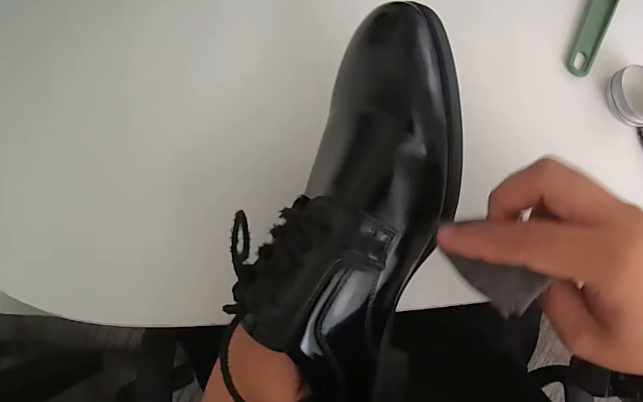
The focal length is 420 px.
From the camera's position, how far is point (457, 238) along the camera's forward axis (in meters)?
0.19

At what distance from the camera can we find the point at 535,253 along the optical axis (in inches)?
6.29

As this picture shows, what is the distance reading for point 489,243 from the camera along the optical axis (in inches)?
7.01

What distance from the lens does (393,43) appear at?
214 mm

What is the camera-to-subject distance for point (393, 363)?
0.26 meters

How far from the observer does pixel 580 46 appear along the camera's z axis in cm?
31.5

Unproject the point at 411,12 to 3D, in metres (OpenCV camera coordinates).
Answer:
(0.043, -0.104, 0.212)

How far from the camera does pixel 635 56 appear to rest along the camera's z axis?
310mm

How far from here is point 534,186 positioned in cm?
17.2

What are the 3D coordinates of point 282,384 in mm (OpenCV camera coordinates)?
(-25, 94, 208)

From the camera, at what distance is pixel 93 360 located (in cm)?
97.1
